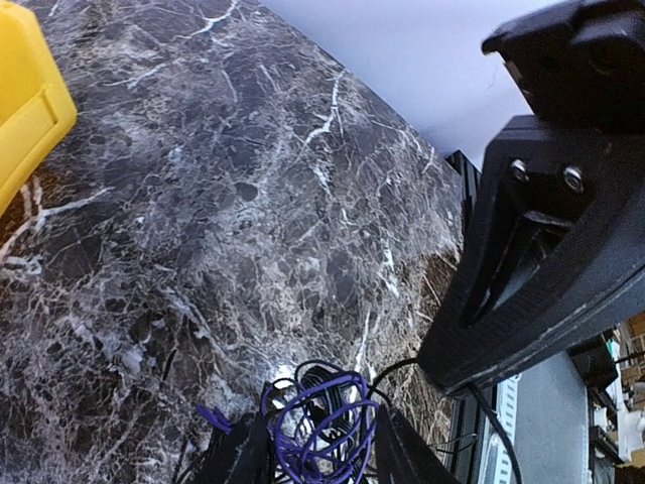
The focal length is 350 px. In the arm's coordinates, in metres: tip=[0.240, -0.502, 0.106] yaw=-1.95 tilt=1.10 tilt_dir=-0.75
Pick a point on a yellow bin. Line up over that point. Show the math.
Yellow bin: pixel (36, 105)
Spot straight below the gripper: (220, 427)
Offset right in the image: about -0.135 m
Offset up in the image: about 0.120 m
Image right, in the arm's axes = (cos(yaw), sin(yaw)) = (cos(-1.95), sin(-1.95)) = (-0.370, -0.929)
Image up, in the arm's axes = (-sin(yaw), cos(yaw)) = (0.929, -0.370)
Move = offset right * image right + offset up * image up = -0.135 * (-0.370, -0.929) + 0.120 * (0.929, -0.370) = (0.161, 0.081) m
Target = tip + move = (0.240, -0.502) + (0.161, 0.081) = (0.401, -0.421) m
Length of the move = sqrt(0.161^2 + 0.081^2) = 0.180 m
Lined up before moving (within 0.02 m)? 0.180 >= 0.02, so no
